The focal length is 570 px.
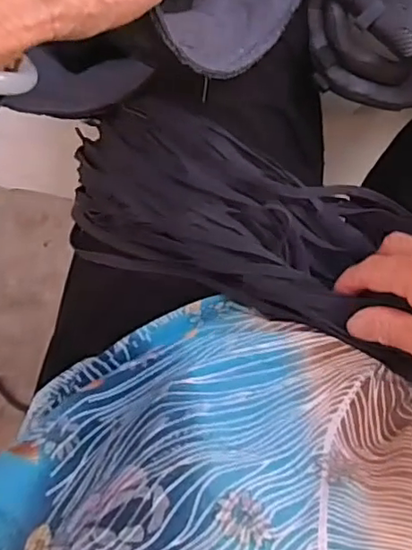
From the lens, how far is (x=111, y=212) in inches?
16.39

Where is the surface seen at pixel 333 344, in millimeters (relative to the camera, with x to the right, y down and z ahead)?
(82, 41, 368)

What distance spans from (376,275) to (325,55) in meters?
0.174

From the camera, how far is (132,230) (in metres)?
0.408

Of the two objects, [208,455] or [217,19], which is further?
[217,19]

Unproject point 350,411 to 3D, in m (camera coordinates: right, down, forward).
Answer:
(0.087, 0.077, 0.349)

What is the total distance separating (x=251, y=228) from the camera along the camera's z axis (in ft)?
1.306

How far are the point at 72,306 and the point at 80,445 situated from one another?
0.159 m

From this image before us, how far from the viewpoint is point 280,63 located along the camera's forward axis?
412mm

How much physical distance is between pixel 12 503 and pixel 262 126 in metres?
0.278

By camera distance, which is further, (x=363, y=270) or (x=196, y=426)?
(x=363, y=270)

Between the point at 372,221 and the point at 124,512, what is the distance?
0.829 ft

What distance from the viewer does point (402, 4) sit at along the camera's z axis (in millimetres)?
363

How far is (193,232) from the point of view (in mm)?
388

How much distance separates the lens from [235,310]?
16.12 inches

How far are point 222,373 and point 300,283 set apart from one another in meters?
0.074

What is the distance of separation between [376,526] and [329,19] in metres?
0.329

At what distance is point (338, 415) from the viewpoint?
34.7cm

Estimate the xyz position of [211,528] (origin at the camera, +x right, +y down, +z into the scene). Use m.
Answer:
(0.006, 0.099, 0.264)

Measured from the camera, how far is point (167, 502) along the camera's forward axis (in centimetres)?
27.5
